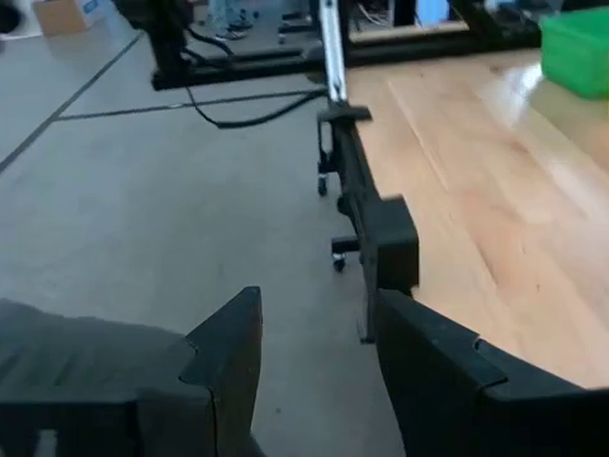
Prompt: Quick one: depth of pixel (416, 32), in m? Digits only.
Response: 0.64

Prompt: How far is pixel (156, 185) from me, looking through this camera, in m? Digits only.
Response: 1.92

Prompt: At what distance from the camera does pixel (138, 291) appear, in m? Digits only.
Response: 1.40

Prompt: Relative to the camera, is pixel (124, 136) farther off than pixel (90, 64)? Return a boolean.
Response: False

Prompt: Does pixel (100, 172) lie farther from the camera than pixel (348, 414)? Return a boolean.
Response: True

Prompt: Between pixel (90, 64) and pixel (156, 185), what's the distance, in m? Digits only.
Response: 2.37

